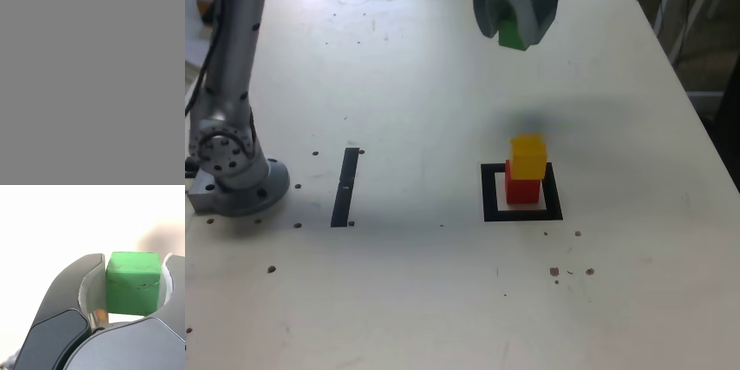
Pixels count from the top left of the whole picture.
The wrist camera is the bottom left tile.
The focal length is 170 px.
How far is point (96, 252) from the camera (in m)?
0.282
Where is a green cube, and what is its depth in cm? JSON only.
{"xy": [132, 283], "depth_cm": 11.4}
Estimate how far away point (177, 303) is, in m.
0.067
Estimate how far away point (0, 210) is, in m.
0.273
